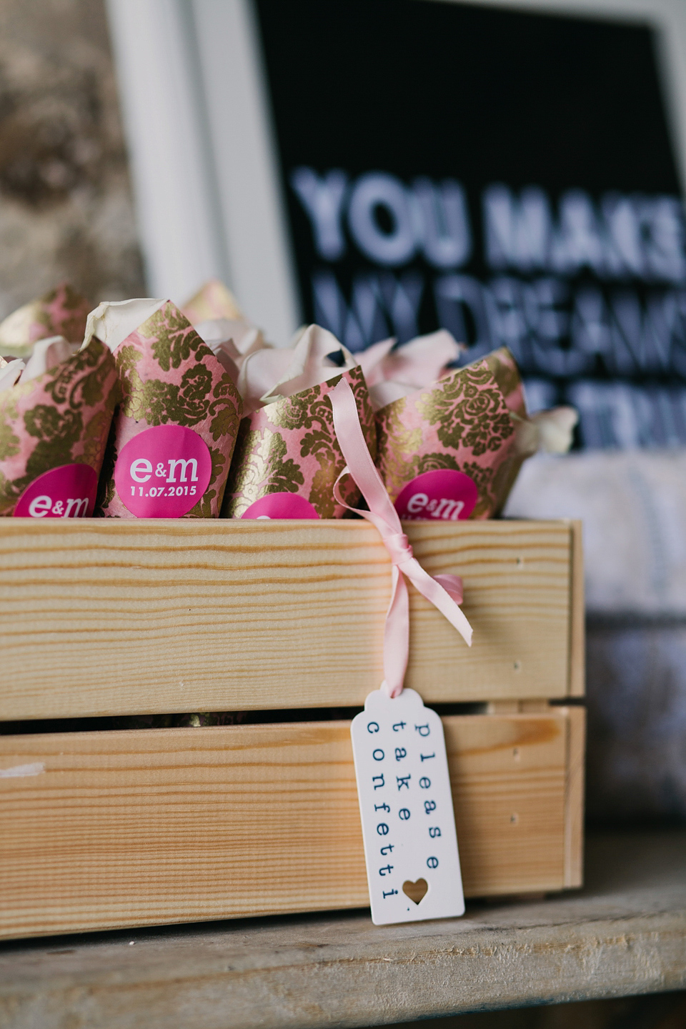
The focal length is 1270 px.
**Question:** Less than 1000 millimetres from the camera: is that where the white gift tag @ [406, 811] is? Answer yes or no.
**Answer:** Yes.

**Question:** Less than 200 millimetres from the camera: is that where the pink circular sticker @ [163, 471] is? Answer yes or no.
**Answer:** No.

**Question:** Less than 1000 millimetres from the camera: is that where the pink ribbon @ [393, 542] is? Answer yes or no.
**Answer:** Yes.

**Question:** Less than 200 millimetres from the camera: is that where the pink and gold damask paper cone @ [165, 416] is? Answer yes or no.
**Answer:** No.

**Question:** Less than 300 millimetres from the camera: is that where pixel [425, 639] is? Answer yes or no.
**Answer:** No.

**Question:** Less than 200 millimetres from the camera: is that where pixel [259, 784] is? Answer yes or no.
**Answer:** No.

